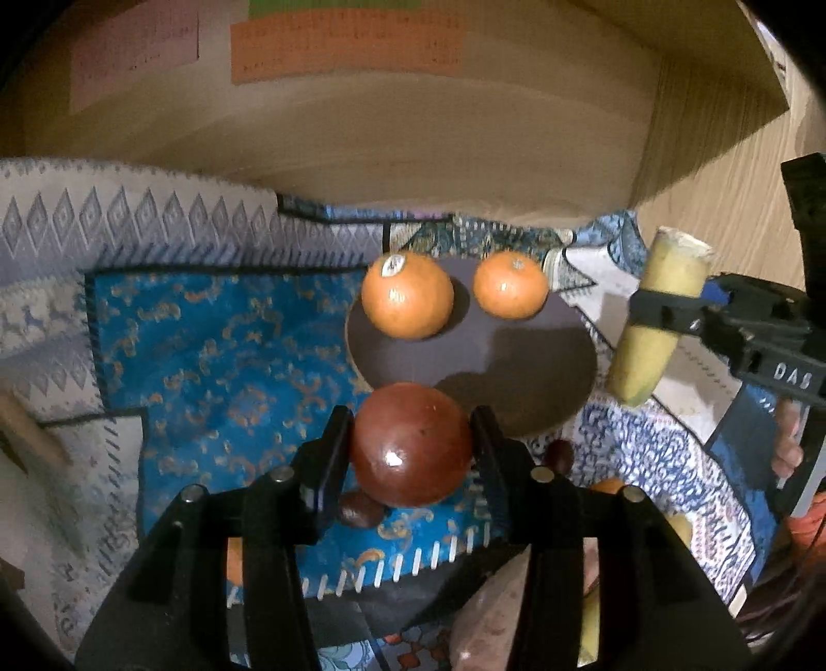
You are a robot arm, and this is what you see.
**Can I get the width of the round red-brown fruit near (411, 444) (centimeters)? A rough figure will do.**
Looks like 4 cm.

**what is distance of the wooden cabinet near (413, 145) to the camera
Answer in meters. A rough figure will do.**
Around 0.27 m.

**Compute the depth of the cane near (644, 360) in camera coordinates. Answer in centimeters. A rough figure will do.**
It's 14 cm away.

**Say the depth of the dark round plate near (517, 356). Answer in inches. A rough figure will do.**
Estimated at 9 in.

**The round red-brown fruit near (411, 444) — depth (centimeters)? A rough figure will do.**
Roughly 10 cm.

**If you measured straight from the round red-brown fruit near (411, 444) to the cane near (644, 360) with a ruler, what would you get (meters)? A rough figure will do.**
approx 0.14 m

